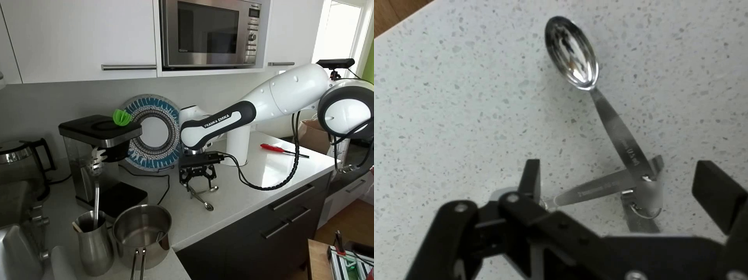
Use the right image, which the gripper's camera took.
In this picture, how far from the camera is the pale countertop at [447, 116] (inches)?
9 inches
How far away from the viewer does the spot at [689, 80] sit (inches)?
7 inches
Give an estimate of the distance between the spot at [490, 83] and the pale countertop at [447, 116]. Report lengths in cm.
4 centimeters
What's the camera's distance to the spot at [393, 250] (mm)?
251 millimeters
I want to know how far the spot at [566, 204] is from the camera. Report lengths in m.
0.22 meters
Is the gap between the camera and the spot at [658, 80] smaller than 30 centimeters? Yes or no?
yes
